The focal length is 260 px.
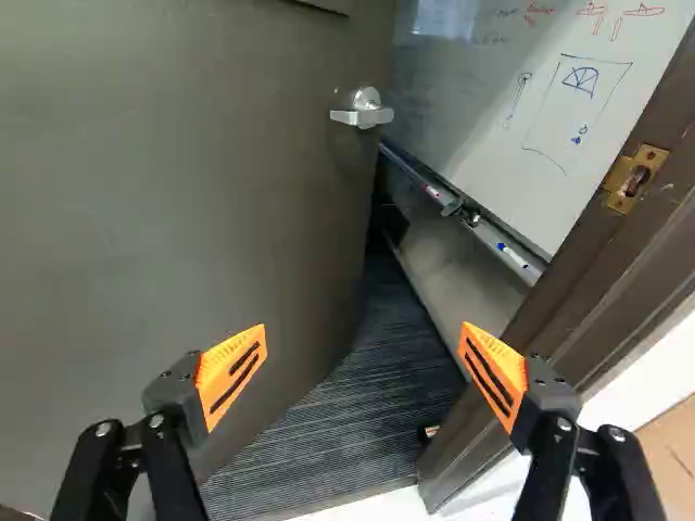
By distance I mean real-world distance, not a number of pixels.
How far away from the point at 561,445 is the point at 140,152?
49.2 centimetres

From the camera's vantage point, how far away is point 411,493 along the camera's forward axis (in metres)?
0.843

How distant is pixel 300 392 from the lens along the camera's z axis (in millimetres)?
1022

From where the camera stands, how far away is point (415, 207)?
1784mm

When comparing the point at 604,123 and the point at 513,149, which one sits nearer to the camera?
the point at 604,123

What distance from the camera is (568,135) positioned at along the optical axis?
0.614m

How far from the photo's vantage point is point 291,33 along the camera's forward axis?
0.391 m

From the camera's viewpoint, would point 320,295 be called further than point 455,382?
No

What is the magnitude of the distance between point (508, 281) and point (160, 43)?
110.8 centimetres

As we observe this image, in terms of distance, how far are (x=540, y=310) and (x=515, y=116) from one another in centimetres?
66.7

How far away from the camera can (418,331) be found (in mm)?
1383

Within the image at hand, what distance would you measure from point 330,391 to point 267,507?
0.407m

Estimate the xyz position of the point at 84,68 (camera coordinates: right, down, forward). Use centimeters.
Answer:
(-29.5, -21.9, 26.5)

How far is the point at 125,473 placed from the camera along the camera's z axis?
0.329 feet

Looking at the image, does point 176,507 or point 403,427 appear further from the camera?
point 403,427

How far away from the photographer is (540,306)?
1.258 feet

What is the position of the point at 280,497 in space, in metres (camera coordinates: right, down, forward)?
(-0.244, 0.721, 0.814)

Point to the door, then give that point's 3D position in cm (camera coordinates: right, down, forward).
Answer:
(196, 218), at (-27.1, -8.8, 43.4)
